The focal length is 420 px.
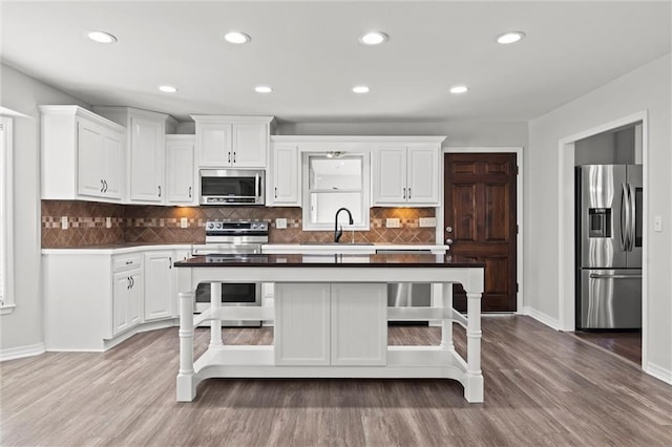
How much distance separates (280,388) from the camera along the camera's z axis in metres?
3.00

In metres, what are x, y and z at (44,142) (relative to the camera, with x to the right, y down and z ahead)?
(-2.67, -0.74, 3.83)

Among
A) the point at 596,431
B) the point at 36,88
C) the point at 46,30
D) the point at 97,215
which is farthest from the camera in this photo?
the point at 97,215

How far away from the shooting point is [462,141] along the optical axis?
214 inches

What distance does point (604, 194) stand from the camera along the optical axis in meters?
4.43

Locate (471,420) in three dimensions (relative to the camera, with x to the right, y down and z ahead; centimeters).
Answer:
(82, 119, 252)

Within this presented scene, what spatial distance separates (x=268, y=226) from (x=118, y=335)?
209 centimetres

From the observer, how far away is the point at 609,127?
3.86 metres

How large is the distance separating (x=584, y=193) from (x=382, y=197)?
218cm

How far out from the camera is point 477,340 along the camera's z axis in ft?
9.16

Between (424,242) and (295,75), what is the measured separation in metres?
2.80

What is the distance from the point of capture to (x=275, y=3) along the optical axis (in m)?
2.45

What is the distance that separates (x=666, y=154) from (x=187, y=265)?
144 inches

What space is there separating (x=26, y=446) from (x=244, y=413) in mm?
1139

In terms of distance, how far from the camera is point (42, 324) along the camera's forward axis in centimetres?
382

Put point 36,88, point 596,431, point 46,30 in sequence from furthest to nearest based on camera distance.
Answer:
point 36,88 > point 46,30 > point 596,431

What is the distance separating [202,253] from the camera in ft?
15.8

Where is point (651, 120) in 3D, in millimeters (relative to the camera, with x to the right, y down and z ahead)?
(2541, -833, 3365)

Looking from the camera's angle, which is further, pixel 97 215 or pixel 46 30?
pixel 97 215

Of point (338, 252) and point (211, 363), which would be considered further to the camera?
point (338, 252)

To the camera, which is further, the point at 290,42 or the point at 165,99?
the point at 165,99

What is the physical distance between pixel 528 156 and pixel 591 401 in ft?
11.3

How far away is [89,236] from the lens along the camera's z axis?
4578 millimetres
